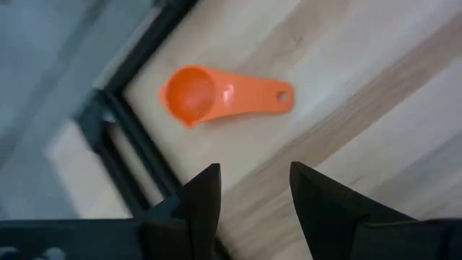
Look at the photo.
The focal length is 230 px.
Operator: How far is the orange cup from the end of the gripper fingers? Report lengths in cm. Just the number.
Robot: 13.6
